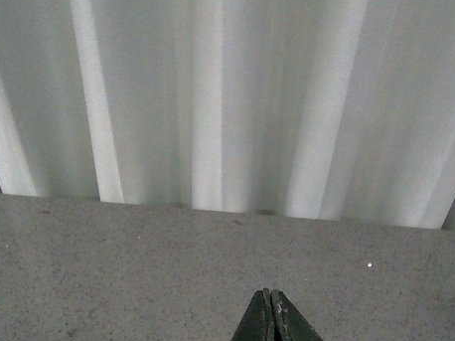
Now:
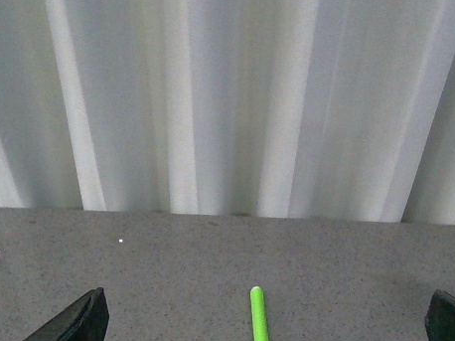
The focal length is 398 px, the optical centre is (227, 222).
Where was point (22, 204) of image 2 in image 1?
[36, 192]
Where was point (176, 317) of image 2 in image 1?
[196, 328]
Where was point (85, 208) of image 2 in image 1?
[102, 199]
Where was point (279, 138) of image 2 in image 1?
[315, 132]
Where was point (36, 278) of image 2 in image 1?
[47, 276]
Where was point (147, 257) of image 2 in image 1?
[166, 257]
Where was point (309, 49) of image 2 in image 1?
[357, 33]
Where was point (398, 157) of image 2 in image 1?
[447, 158]
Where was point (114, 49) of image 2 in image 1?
[139, 28]
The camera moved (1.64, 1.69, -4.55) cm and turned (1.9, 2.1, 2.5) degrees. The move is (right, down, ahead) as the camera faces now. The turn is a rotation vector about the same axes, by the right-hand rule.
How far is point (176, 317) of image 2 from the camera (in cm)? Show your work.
Same point in image 1: (196, 328)
Lens distortion: small
Corrected for the turn = (196, 328) rotated by (-1.9, -2.1, -2.5) degrees = (186, 344)
Parallax in y = 344 - 317 = 27 px
Pixels from centre = 344 - 222 = 122 px
Depth = (focal length × move down - pixels from centre × move ahead) / parallax = (398 × 1.69 - 122 × (-4.55)) / 27 = (672.62 - (-555.1)) / 27 = 1227.72 / 27 = 45.5 cm
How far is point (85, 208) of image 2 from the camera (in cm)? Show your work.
Same point in image 1: (102, 199)
Lens distortion: small
Corrected for the turn = (102, 199) rotated by (-1.9, -2.1, -2.5) degrees = (85, 218)
Parallax in y = 218 - 208 = 10 px
Pixels from centre = 218 - 222 = -4 px
Depth = (focal length × move down - pixels from centre × move ahead) / parallax = (398 × 1.69 - (-4) × (-4.55)) / 10 = (672.62 - 18.2) / 10 = 654.42 / 10 = 65.4 cm
